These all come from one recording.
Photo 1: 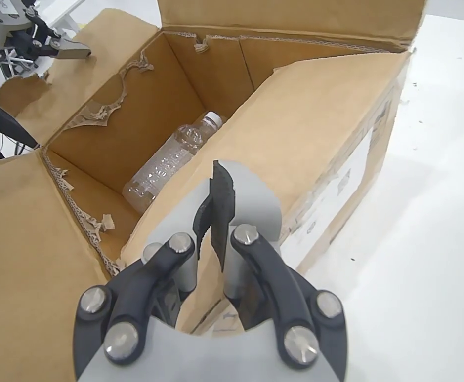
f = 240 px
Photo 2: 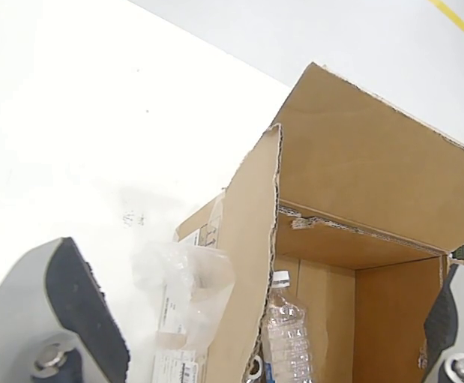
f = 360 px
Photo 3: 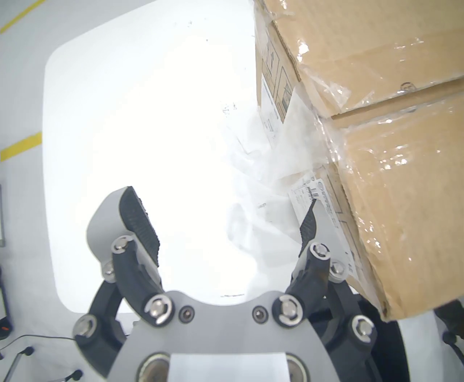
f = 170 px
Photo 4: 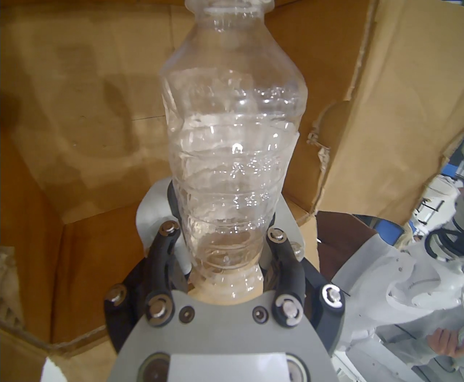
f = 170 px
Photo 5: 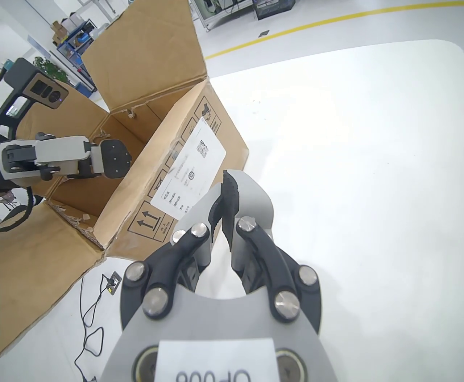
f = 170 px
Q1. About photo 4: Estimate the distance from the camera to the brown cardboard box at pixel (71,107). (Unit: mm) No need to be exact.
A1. 172 millimetres

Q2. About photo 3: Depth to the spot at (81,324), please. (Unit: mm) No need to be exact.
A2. 65 millimetres

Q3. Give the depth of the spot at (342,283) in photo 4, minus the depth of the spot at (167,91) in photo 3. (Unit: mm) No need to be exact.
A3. 303 millimetres

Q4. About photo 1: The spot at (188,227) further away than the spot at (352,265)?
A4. no

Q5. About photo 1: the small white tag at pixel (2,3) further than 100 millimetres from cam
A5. yes

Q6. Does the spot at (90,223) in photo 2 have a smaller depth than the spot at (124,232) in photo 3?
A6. no

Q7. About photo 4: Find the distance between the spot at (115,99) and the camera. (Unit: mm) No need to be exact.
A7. 188 millimetres

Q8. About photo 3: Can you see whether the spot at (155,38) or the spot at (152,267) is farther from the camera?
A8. the spot at (155,38)

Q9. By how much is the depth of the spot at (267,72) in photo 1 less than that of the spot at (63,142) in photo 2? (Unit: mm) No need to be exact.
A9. 173 millimetres

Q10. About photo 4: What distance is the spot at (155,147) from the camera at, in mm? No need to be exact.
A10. 236 millimetres

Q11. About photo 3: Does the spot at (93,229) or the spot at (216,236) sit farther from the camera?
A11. the spot at (216,236)

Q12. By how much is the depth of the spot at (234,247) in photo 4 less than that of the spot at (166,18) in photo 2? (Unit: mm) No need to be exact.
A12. 1208 millimetres

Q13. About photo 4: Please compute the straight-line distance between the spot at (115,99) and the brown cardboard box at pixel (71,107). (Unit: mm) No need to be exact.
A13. 44 millimetres

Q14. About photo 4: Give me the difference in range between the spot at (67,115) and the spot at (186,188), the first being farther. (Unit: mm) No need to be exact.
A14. 83 millimetres

